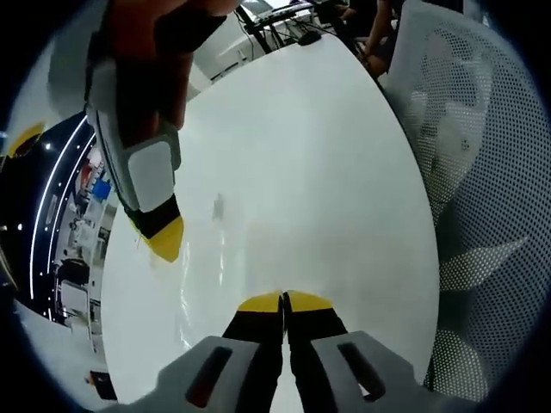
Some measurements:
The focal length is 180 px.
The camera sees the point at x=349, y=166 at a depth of 0.189 meters.
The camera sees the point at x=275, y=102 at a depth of 0.316 meters.
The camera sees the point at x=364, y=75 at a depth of 0.241 meters.
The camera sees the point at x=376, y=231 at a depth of 0.149 meters.
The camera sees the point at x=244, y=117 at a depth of 0.347 meters.
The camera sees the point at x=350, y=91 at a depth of 0.237 meters.
